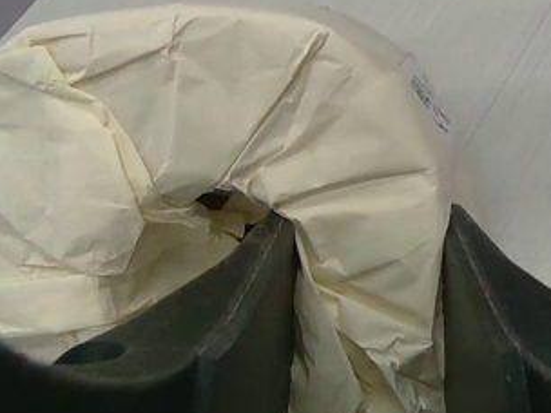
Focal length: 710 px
**Question:** Quick one: depth of the surface at (89, 4)? Round it.
**Answer:** about 36 cm

**Question:** Report the depth value at the surface at (542, 140). Round it.
**Answer:** about 25 cm

**Question:** Which one is more in the foreground, the surface at (537, 80) or the surface at (254, 388)?
**Answer:** the surface at (254, 388)

**Question:** distance camera the surface at (289, 111)
Round it.
**Answer:** about 13 cm

**Question:** Which has the larger distance to the camera, the surface at (403, 19) or the surface at (60, 37)?
**Answer:** the surface at (403, 19)

**Question:** how far between the surface at (537, 80) and the surface at (542, 140)
Round it.
**Answer:** about 3 cm

**Question:** What is the distance between the surface at (89, 4) and the surface at (289, 111), measured point to point? Round it.
**Answer:** about 26 cm

